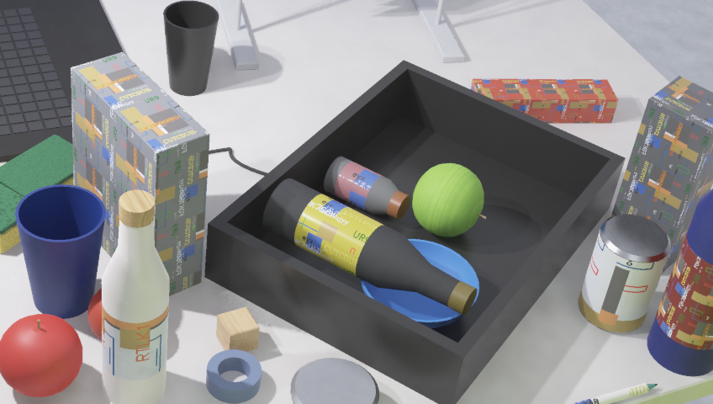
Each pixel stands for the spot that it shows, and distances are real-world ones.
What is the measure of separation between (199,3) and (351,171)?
1.007 feet

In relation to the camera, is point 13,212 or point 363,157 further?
point 363,157

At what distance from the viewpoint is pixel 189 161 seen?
1.241m

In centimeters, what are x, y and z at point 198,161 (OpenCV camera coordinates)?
(-15.3, -3.9, 124.9)

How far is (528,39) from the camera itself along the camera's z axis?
5.952ft

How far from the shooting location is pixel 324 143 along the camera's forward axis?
4.788 ft

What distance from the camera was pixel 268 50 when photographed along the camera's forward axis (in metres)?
1.716

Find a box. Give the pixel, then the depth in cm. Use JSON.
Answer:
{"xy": [141, 156], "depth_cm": 123.3}

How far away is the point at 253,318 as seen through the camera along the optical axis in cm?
128.7

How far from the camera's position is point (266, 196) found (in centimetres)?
138.4

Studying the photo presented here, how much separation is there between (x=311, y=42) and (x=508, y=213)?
0.404 metres

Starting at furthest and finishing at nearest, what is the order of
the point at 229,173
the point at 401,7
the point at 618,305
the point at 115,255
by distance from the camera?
the point at 401,7 → the point at 229,173 → the point at 618,305 → the point at 115,255

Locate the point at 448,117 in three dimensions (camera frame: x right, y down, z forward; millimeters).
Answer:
(113, -104, 1589)

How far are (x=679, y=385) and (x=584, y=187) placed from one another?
29.4 cm

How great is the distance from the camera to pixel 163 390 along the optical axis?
4.056 feet

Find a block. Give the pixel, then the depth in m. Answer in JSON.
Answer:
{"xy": [237, 330], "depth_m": 1.272}

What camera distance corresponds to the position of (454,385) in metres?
1.246

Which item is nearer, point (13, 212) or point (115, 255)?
point (115, 255)

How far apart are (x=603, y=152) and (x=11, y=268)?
2.212 feet
